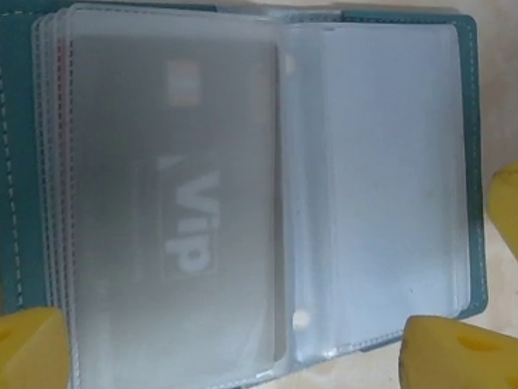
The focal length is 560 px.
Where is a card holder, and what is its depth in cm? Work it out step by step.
Pixel: (235, 189)
Edge pixels: (227, 8), (243, 386)
Size in the image = √((243 - 227)² + (386 - 8)²) = 378 px
Physical size ≈ 9.8 cm
Depth = focal length · physical size / size in the image = 560 · 9.8 / 378 = 14.5 cm
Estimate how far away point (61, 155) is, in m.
0.121
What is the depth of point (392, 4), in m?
0.180
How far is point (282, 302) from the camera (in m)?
0.149
